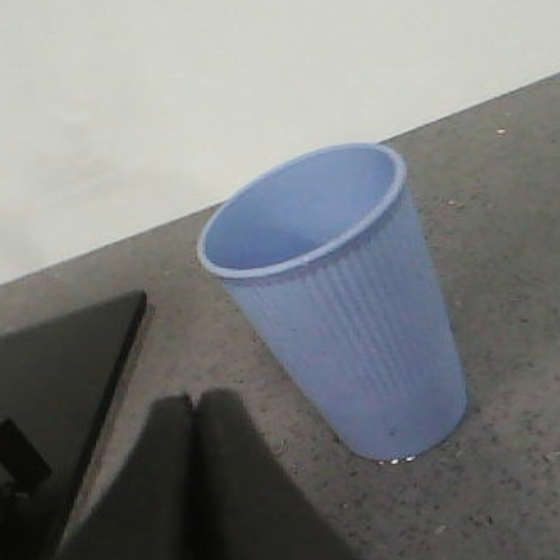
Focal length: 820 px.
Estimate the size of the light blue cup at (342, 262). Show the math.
Physical size ≈ 12.1 cm
Edges: (270, 171), (461, 413)
Size in the image = √((461 − 270)² + (413 − 171)²) = 308 px
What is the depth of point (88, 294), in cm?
58.8
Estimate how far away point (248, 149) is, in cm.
59.7
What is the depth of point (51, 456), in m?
0.429
